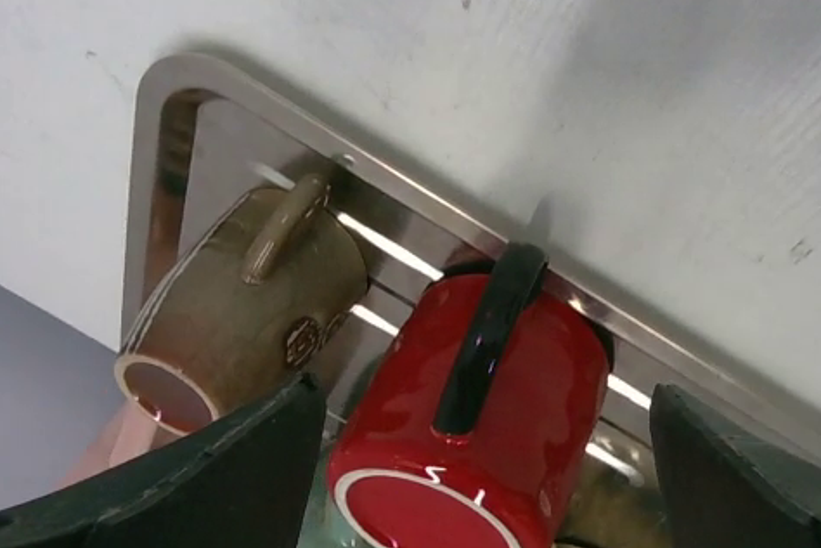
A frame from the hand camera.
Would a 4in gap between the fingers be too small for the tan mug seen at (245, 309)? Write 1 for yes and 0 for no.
0
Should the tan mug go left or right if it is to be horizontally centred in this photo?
right
